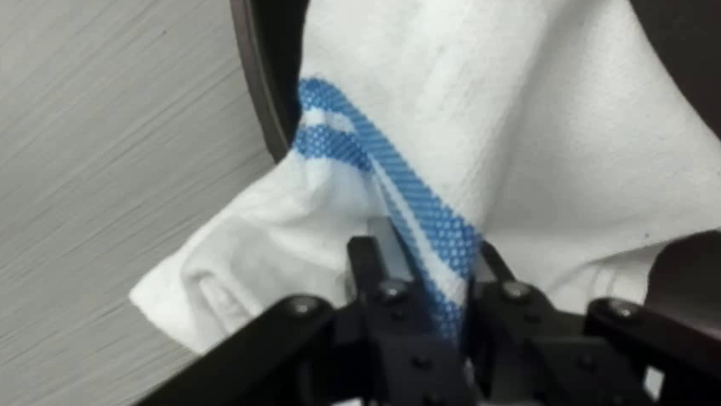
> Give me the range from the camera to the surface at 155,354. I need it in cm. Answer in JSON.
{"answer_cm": 28.0}
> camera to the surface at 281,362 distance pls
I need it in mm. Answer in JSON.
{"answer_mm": 102}
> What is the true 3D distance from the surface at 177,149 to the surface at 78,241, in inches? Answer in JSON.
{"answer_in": 2.8}
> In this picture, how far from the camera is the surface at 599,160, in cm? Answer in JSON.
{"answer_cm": 16.5}
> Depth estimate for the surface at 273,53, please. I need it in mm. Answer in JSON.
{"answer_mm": 176}
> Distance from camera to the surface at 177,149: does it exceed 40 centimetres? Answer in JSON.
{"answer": false}
